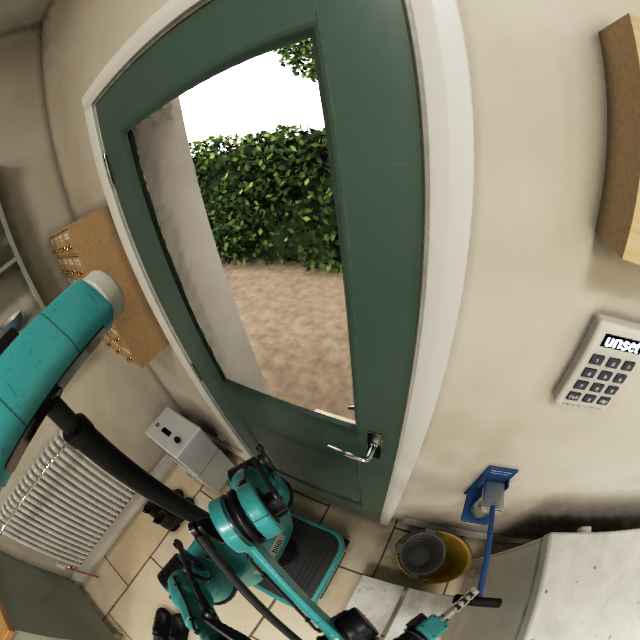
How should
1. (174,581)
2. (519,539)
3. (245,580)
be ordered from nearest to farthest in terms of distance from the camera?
(174,581) < (245,580) < (519,539)

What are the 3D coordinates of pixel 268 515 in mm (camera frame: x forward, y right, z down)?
(315, -72, 275)

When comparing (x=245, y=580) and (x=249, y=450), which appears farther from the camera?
(x=249, y=450)

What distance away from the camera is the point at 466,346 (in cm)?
43.3

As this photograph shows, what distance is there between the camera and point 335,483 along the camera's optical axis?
1.076 meters

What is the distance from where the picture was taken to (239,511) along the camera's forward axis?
313 millimetres

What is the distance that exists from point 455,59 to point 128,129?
2.146 ft

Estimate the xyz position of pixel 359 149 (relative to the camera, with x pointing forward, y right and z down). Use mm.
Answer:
(286, 48, -206)

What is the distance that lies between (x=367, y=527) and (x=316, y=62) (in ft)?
5.984

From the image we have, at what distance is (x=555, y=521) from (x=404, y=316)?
4.297 ft

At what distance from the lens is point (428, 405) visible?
1.564 ft

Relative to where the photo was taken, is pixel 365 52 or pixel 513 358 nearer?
pixel 365 52

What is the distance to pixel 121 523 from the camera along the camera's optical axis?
3.877 ft

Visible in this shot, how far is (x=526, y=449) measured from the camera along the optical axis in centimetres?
50.4

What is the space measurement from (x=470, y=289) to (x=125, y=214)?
0.826m

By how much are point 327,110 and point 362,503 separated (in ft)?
4.748

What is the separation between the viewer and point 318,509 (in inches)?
53.90

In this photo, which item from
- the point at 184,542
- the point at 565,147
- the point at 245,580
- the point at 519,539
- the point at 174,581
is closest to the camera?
the point at 565,147

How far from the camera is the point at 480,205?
11.64 inches

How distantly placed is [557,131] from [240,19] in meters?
0.440

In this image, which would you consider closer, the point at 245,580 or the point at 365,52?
the point at 365,52

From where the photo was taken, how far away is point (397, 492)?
32.15 inches

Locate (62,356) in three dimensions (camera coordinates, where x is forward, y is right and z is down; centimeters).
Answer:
(22.3, -30.5, 4.3)
